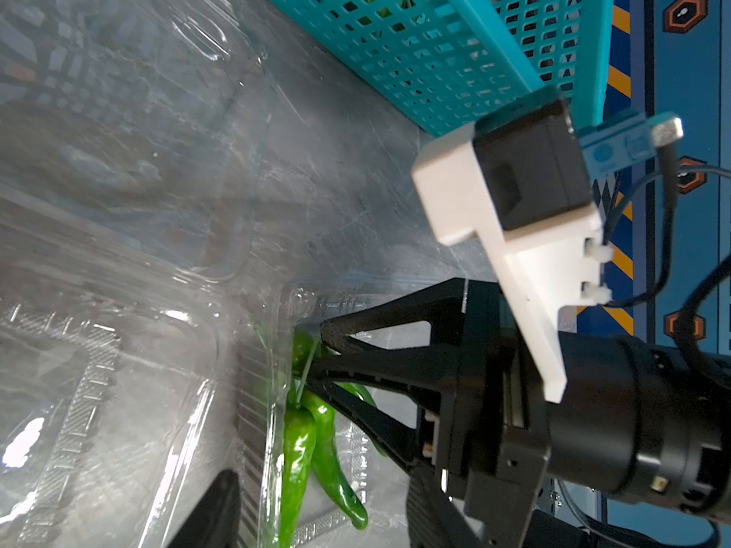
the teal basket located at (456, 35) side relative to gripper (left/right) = right
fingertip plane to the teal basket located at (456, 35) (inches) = 5.4
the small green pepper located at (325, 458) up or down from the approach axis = down
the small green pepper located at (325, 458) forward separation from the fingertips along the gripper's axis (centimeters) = 8.9
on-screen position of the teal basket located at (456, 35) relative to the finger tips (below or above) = above
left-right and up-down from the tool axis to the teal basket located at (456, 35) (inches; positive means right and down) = [2.3, -4.0]
